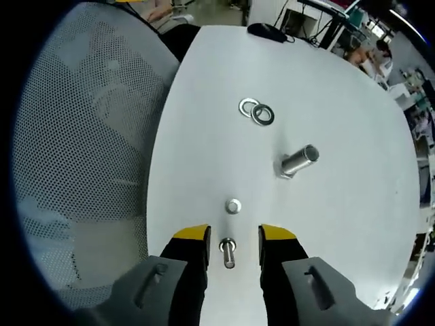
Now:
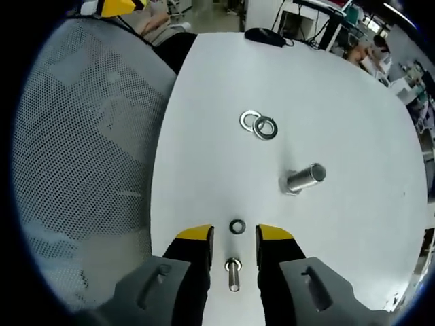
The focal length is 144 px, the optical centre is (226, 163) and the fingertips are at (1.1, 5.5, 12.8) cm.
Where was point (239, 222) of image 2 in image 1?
[234, 201]
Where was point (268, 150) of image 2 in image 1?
[265, 135]
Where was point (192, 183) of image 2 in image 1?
[189, 167]
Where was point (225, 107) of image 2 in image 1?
[225, 95]
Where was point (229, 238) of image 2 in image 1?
[224, 218]
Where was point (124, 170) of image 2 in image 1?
[122, 157]
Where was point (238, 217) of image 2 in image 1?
[233, 197]
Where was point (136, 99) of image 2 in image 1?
[136, 85]
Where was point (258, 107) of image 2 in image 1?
[257, 95]
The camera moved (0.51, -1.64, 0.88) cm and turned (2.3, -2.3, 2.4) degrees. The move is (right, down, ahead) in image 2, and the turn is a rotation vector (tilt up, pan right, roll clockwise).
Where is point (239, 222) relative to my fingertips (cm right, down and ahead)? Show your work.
In image 1: (234, 201)
Lens distortion: too large to triangulate
Estimated depth: about 16.4 cm
Right of the camera: about 1.6 cm
Down from the camera: about 7.2 cm
Offset = (right, down, depth) - fingertips = (1.6, 7.2, 16.4) - (1.1, 5.5, 12.8) = (0.5, 1.7, 3.6) cm
If I closed now, would that point be between the fingertips? no
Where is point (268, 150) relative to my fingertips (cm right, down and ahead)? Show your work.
In image 1: (265, 135)
Lens distortion: too large to triangulate
Estimated depth: about 19.0 cm
Right of the camera: about 5.8 cm
Down from the camera: about -1.8 cm
Offset = (right, down, depth) - fingertips = (5.8, -1.8, 19.0) - (1.1, 5.5, 12.8) = (4.7, -7.3, 6.2) cm
If I closed now, would that point be between the fingertips? no
